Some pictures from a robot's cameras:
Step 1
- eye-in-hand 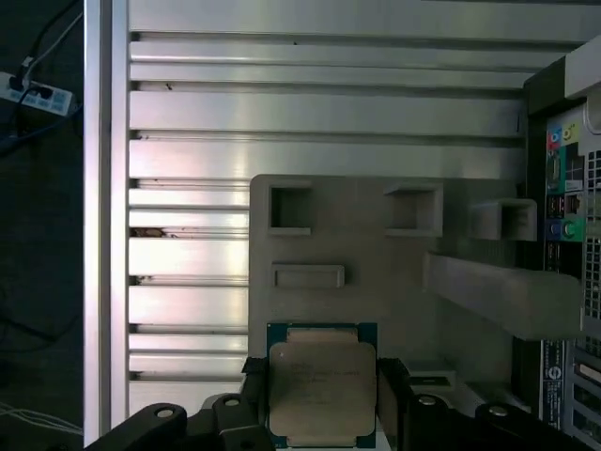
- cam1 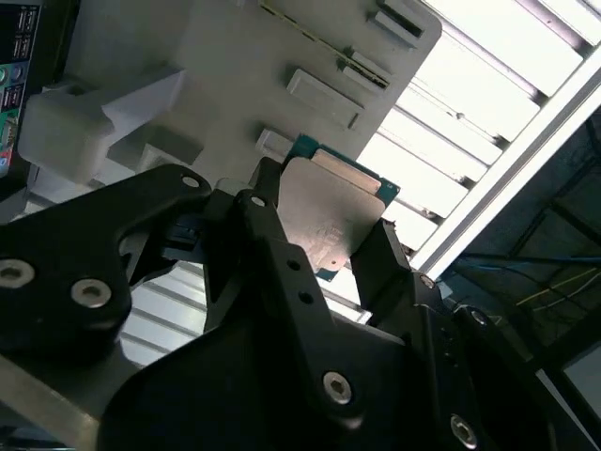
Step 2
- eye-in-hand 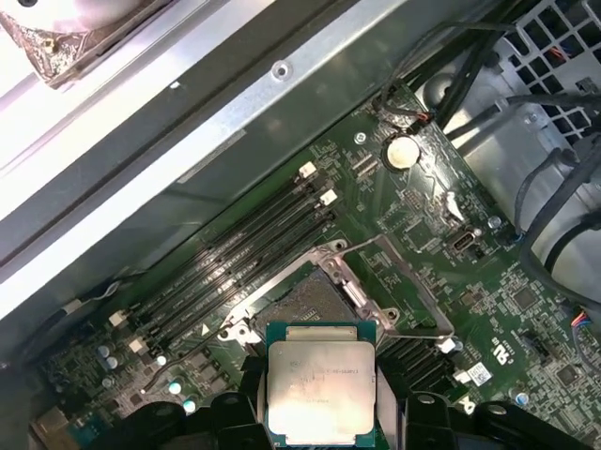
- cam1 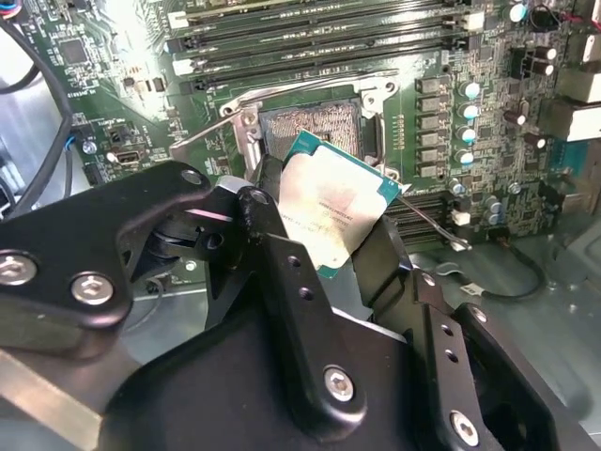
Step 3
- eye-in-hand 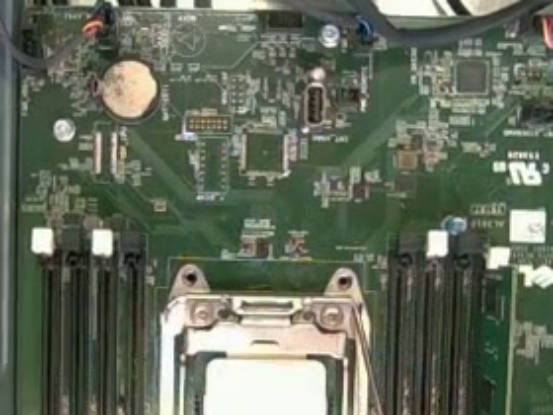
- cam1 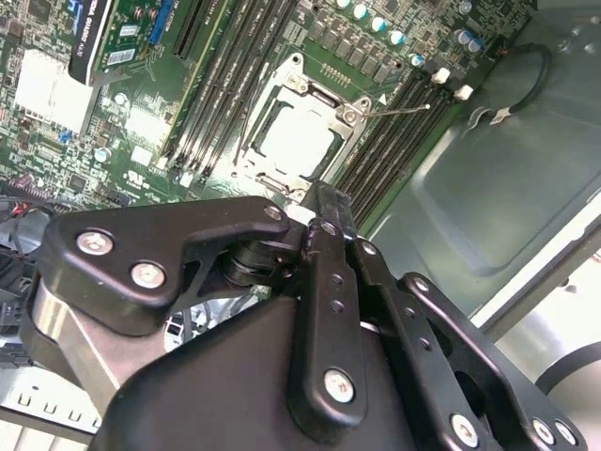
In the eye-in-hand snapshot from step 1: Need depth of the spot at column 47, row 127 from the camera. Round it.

107cm

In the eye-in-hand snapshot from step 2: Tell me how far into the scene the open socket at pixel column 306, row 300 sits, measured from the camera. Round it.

24cm

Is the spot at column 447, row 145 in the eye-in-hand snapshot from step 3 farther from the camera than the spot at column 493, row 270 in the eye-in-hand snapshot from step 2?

Yes

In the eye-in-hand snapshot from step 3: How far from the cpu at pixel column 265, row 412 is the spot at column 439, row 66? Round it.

14cm

